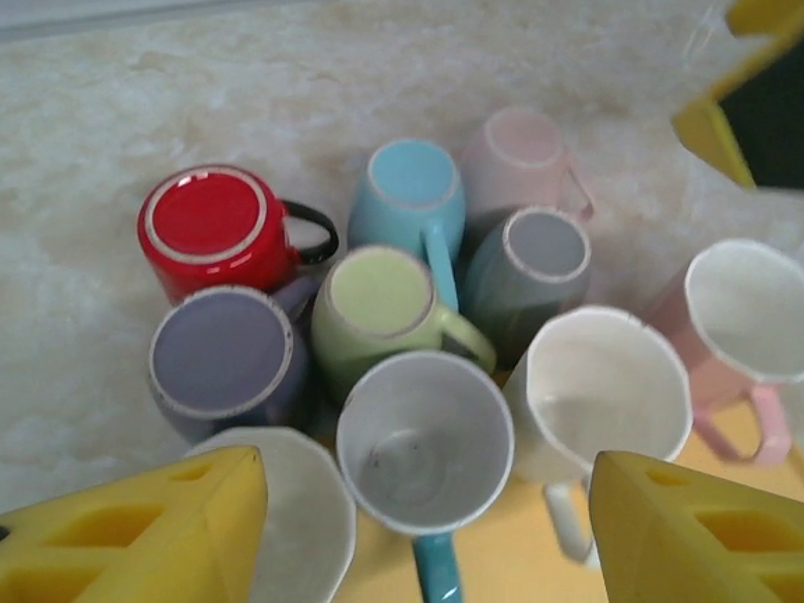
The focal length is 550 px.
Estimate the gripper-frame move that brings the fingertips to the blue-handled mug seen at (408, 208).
1.2 centimeters to the left / 3.3 centimeters down / 23.2 centimeters forward
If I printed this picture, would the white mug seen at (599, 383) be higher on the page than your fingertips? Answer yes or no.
Yes
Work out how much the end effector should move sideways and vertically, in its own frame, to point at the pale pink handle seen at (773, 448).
17.3 centimeters to the right / 12.5 centimeters down
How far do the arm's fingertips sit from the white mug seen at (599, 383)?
24.9 centimeters
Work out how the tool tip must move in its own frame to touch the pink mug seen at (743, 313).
19.4 centimeters to the right / 9.7 centimeters down / 22.4 centimeters forward
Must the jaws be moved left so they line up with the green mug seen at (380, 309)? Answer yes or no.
Yes
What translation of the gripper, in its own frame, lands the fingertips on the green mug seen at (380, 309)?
2.5 centimeters to the left / 6.8 centimeters down / 17.8 centimeters forward
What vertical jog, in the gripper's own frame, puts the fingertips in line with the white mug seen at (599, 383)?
12.5 centimeters down
